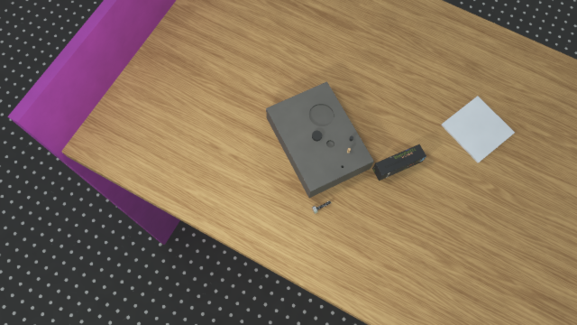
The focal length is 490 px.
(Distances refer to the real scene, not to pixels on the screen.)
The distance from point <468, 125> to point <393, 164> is 19 cm.
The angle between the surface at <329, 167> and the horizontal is 0°.
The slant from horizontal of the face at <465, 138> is 0°.
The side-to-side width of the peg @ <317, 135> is 2 cm.
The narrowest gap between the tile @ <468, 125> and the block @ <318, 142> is 17 cm.
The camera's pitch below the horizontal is 70°.
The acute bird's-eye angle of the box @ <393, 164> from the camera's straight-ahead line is 63°.
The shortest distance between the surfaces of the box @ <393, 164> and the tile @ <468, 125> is 8 cm.
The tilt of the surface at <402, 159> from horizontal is 0°.
